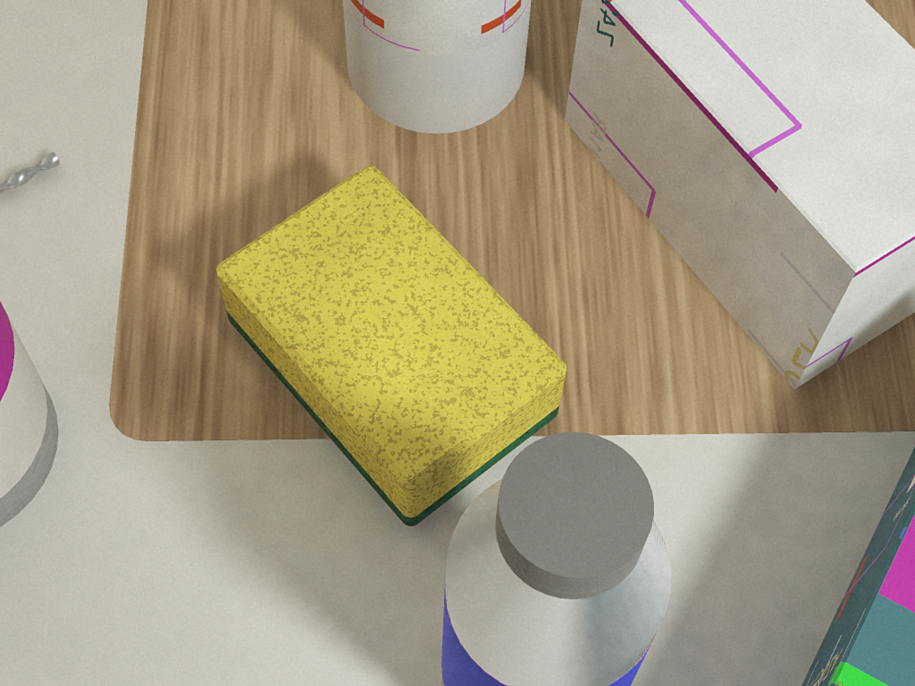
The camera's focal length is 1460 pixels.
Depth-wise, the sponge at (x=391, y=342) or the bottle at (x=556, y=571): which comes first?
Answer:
the bottle
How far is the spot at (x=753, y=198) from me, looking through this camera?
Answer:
401mm
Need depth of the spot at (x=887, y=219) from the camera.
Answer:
382mm
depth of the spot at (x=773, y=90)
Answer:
400mm
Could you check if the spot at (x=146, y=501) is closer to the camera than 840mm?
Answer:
yes
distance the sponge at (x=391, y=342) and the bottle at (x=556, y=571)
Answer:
144mm
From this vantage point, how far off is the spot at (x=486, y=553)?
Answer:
298mm
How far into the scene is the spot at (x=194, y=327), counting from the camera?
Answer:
443mm
